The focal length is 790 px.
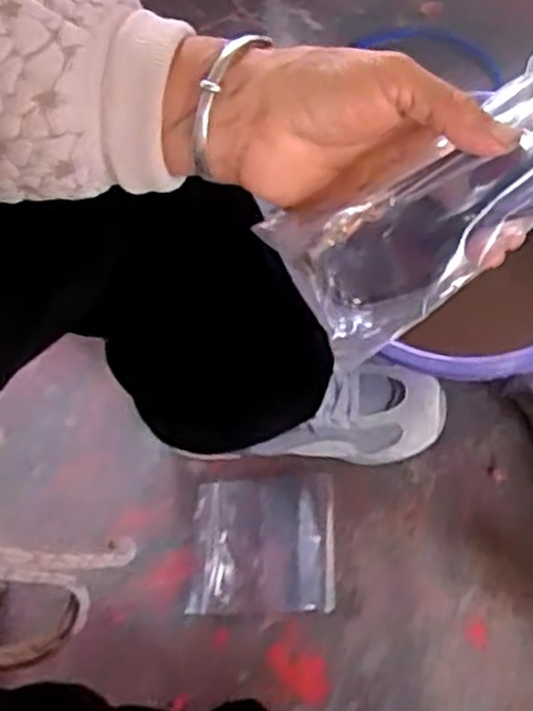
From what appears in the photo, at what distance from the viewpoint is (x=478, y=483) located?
69.3cm

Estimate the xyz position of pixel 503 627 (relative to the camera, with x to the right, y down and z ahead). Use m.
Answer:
(0.185, 0.201, 0.643)

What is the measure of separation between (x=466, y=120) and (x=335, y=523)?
48.4 cm

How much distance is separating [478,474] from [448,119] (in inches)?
18.68

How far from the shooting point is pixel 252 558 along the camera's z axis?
71.3 centimetres

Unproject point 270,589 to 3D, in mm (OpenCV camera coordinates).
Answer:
(11, 176, 698)

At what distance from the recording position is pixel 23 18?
28.5 centimetres

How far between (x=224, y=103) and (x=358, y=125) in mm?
52

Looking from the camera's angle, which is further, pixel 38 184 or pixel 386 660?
pixel 386 660

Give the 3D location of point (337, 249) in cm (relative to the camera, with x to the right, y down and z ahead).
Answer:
(2.5, -3.8, 28.0)

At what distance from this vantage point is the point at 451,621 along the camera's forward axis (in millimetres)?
653

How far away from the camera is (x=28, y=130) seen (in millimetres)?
299

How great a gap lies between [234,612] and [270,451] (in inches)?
4.71

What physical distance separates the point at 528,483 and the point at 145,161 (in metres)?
0.476

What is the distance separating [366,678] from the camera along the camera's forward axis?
0.656 meters

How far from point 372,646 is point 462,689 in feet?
0.237

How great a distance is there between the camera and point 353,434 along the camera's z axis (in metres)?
0.684

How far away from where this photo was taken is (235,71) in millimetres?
289

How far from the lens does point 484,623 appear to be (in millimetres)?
648
